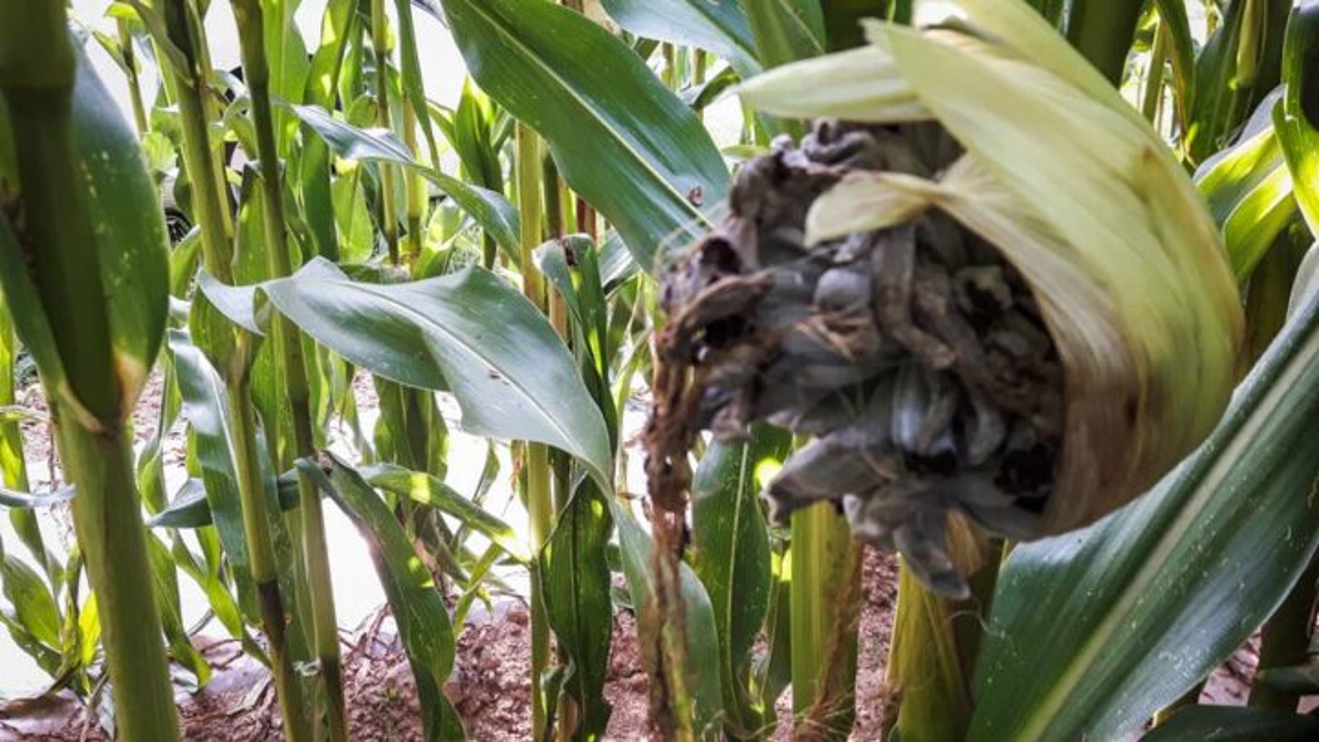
Set the gripper width for the green corn leaf located at (457, 352): how wide is it? (in millimeters) A rough figure will do. Just the number.
=> 79
What's the distance to the green corn leaf located at (457, 352) from the camera position? (in millimeters) A rough figure will do. Just the number.
=> 979
